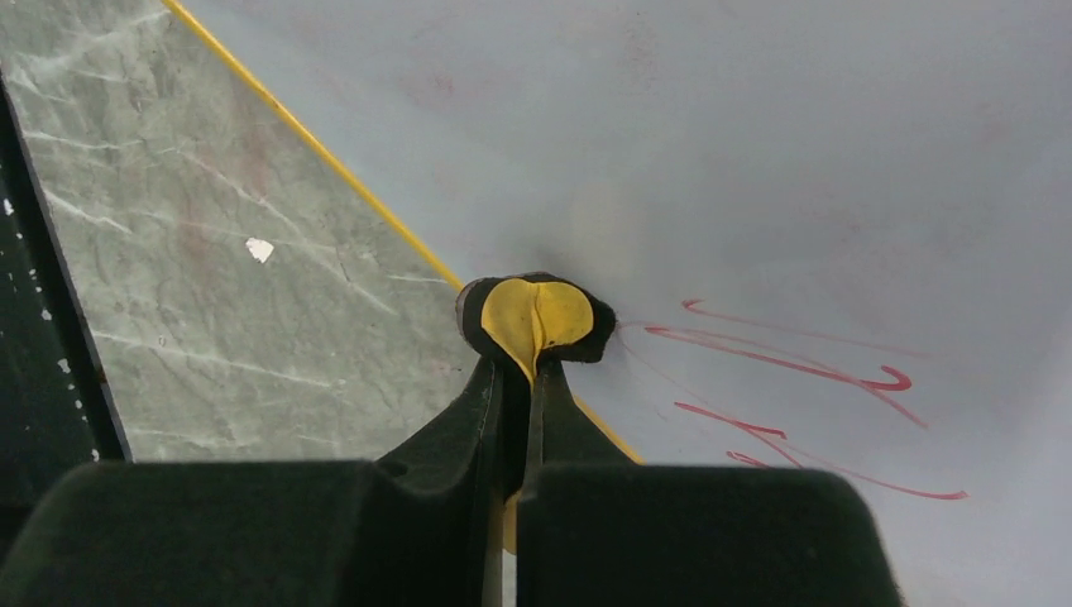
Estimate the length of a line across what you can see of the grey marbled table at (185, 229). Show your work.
Actual size: about 11.1 cm
Opposite edges: (69, 269), (343, 175)
Apparent size = sqrt((343 - 69)^2 + (269 - 175)^2) = 290 px
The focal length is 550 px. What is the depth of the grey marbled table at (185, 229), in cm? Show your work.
Distance = focal length * actual size / apparent size = 550 * 11.1 / 290 = 21.1 cm
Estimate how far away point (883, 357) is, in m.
0.222
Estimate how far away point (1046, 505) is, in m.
0.237
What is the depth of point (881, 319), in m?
0.218
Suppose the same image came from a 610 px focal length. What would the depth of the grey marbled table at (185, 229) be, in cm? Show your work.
Distance = focal length * actual size / apparent size = 610 * 11.1 / 290 = 23.3 cm
